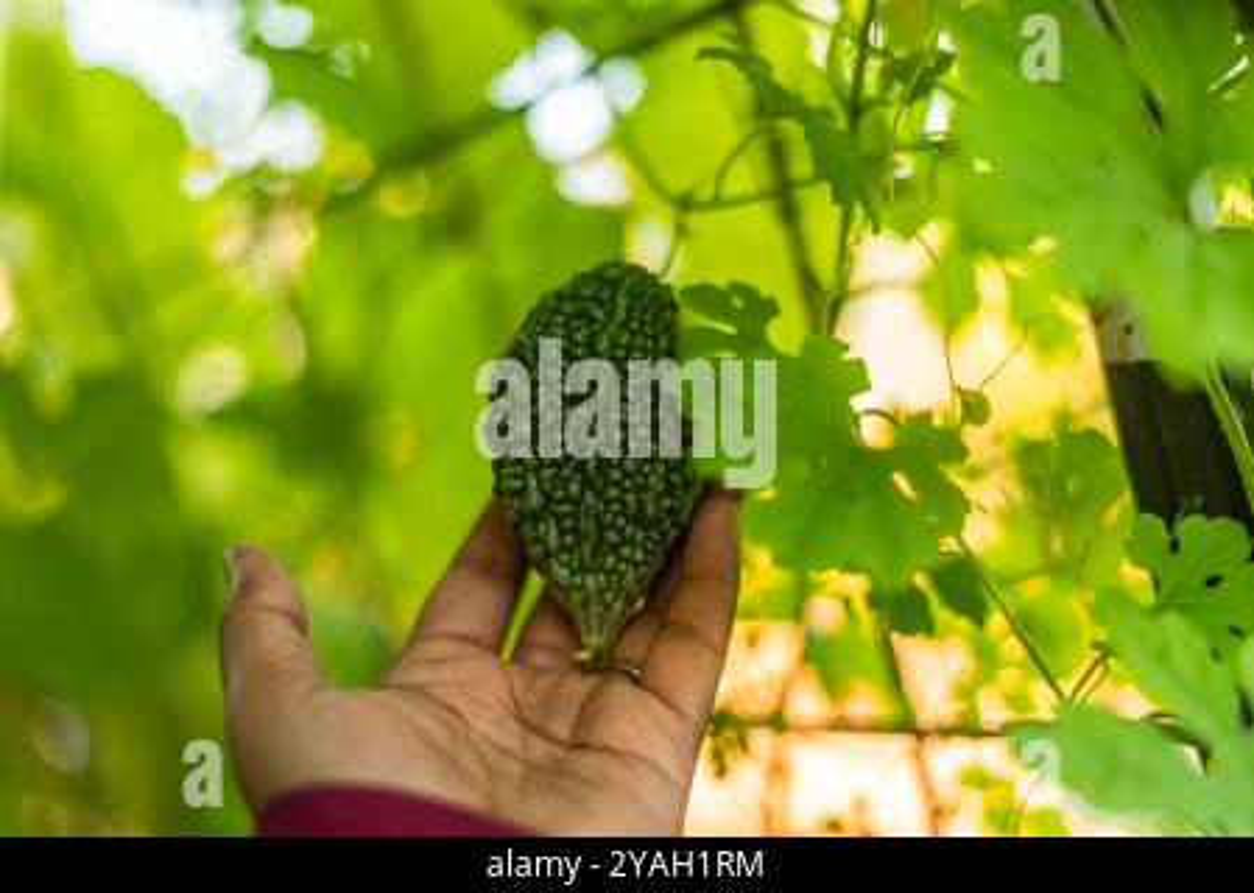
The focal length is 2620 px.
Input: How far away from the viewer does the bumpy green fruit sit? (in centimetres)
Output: about 74.9 cm
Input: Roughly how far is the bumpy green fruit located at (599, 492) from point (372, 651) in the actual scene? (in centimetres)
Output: about 28.4 cm
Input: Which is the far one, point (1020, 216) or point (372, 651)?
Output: point (372, 651)
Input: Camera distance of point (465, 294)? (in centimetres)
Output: about 102.2 cm
